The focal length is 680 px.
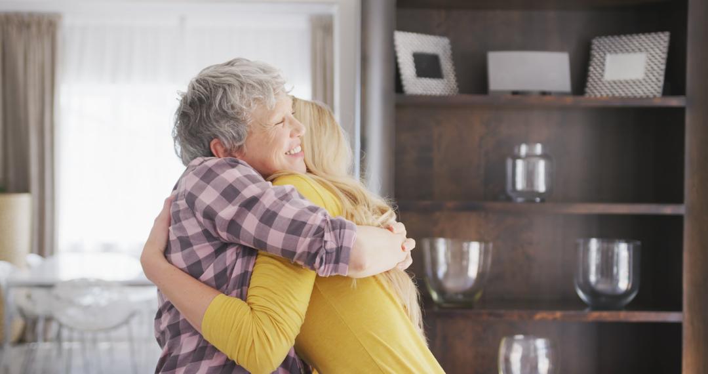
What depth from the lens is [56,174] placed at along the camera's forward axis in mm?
5797

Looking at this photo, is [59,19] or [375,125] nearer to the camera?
[375,125]

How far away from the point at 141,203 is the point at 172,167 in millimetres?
409

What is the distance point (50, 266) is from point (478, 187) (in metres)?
3.40

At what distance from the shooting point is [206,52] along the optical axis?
579 cm

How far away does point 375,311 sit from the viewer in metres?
1.09

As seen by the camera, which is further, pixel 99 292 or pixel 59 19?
pixel 59 19

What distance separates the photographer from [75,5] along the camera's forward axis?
3186 millimetres

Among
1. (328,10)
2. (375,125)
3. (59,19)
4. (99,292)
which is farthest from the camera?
(59,19)

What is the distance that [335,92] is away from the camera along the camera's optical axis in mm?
2689

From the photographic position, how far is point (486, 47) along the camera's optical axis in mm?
2393

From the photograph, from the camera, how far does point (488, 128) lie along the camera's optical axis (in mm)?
2389

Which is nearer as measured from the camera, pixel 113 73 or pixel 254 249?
pixel 254 249

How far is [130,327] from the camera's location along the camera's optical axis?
212 inches

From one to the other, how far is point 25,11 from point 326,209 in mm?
5497

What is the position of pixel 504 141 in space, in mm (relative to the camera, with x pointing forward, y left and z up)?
(2391, -525, 159)

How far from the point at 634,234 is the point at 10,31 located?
5335mm

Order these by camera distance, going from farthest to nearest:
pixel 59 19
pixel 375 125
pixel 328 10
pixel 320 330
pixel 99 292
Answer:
pixel 59 19
pixel 99 292
pixel 328 10
pixel 375 125
pixel 320 330

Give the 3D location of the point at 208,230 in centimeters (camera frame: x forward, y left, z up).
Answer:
(107, 23, -7)

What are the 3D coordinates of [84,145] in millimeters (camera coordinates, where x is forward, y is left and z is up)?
(5848, 2305, 356)

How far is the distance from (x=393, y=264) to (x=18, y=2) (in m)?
2.49

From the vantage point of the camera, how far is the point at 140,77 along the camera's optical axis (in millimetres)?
5805

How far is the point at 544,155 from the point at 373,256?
1316mm
